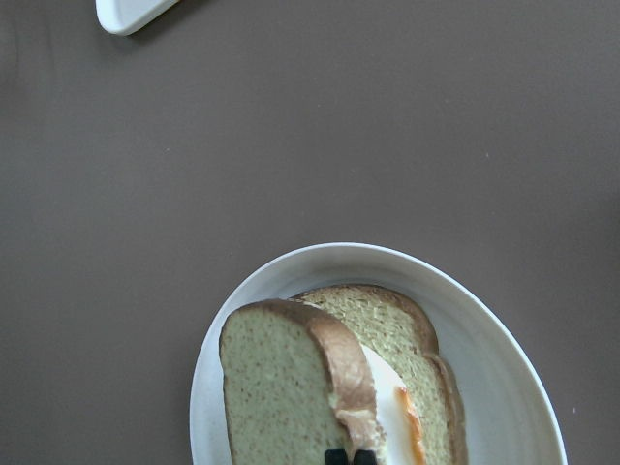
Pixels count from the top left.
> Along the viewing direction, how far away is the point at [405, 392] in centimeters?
20
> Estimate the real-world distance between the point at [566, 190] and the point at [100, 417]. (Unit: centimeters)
36
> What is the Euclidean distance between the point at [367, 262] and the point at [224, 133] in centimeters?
14
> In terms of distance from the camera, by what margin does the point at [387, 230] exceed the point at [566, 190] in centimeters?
4
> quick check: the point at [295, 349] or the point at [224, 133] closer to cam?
point at [295, 349]
